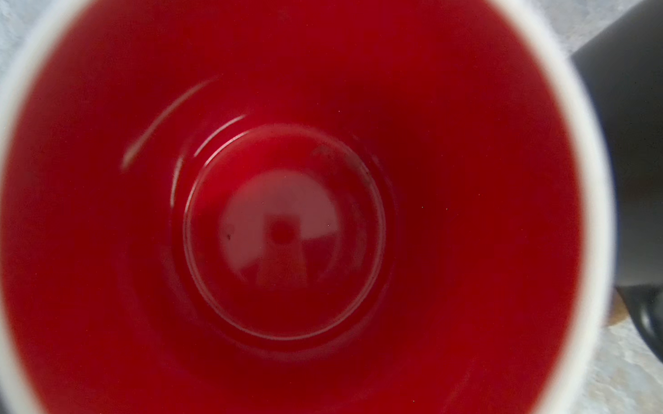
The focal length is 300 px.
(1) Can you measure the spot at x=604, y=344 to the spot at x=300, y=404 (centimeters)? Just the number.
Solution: 15.0
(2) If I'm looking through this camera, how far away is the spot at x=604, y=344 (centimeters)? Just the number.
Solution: 15.4
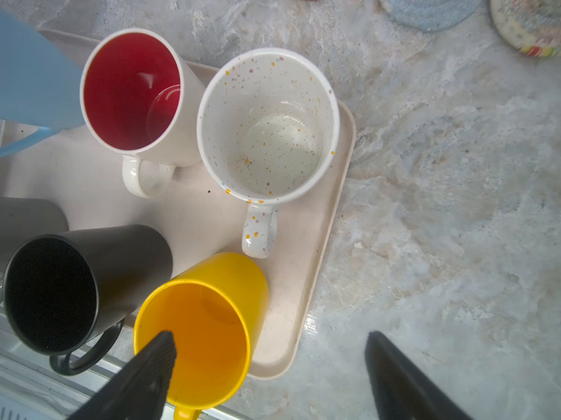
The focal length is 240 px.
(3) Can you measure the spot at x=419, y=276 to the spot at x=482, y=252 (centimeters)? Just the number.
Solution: 6.0
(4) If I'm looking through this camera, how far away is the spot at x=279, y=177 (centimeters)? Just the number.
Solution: 23.3
